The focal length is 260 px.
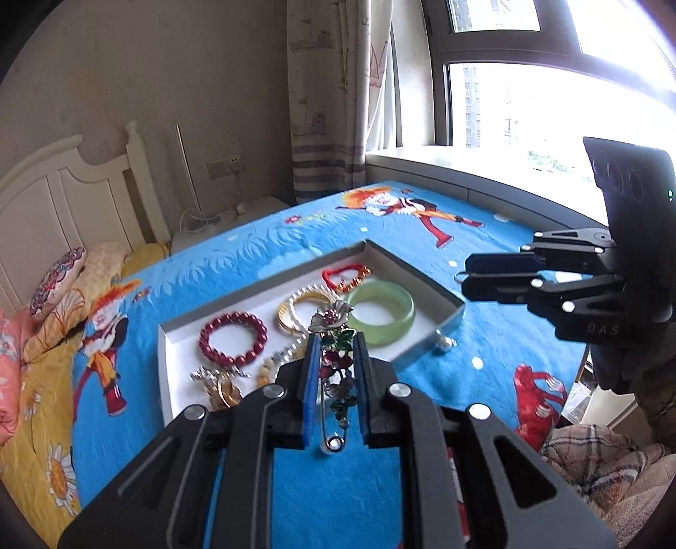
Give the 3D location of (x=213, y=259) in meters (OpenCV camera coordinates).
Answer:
(-0.220, -0.034, 0.426)

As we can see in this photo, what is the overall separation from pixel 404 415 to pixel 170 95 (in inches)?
50.74

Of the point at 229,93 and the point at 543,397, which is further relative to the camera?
the point at 229,93

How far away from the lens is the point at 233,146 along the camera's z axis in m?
1.015

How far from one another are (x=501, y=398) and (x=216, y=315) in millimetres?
311

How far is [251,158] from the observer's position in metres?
1.089

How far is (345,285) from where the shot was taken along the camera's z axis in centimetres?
32.2

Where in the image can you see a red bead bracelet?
[233, 344]

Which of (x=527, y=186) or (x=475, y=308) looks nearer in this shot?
(x=475, y=308)

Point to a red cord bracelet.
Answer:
[344, 277]

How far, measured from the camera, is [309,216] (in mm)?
526

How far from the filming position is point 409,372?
21.8 cm

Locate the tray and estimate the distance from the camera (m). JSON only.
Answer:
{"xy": [418, 354], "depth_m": 0.222}

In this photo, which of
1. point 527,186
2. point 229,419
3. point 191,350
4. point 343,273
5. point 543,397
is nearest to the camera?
point 229,419

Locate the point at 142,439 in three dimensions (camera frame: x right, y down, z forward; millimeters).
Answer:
(-188, 156, 161)

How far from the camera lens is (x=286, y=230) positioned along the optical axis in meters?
0.486

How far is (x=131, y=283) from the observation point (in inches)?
15.62

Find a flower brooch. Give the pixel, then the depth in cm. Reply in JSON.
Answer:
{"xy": [334, 359], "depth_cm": 12.5}

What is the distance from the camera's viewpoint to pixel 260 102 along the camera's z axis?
3.202 feet

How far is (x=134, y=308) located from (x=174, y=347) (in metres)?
0.162

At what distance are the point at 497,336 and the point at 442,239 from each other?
212mm
